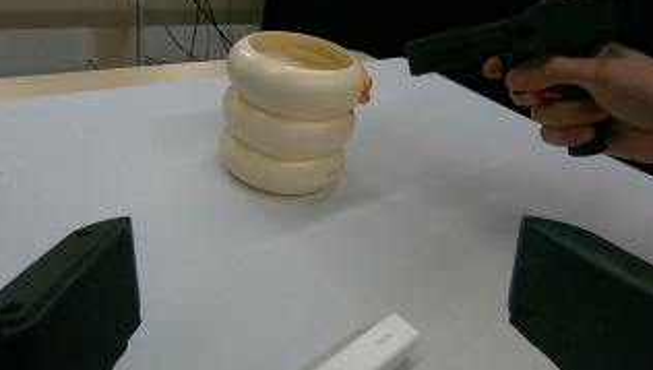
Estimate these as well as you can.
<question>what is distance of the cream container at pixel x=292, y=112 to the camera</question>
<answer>~299 millimetres</answer>
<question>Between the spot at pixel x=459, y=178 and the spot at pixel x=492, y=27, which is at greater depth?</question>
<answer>the spot at pixel x=459, y=178</answer>
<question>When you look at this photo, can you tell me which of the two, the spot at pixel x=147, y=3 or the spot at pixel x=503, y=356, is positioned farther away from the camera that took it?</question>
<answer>the spot at pixel x=147, y=3</answer>
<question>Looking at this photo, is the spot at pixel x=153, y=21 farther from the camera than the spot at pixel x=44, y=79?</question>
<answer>yes</answer>
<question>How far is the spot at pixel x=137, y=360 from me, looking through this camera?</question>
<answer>~203 millimetres</answer>
